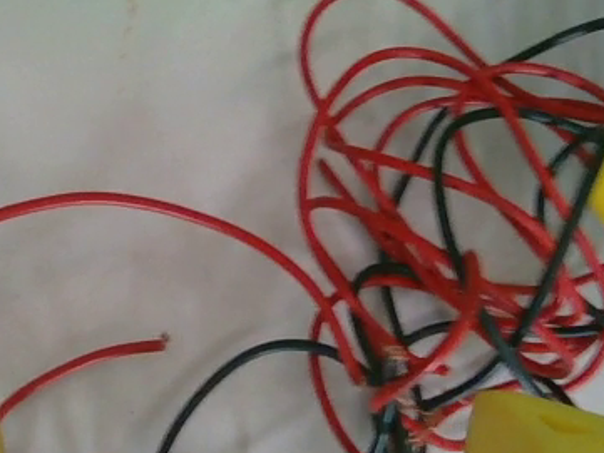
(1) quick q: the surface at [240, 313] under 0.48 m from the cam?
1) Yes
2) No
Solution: 1)
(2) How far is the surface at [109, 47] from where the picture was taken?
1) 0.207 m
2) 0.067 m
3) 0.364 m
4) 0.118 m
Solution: 1)
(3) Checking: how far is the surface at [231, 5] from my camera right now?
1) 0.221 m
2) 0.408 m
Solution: 1)
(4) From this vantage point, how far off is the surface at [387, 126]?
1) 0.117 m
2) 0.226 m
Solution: 2)
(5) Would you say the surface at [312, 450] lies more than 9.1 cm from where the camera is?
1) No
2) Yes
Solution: 2)
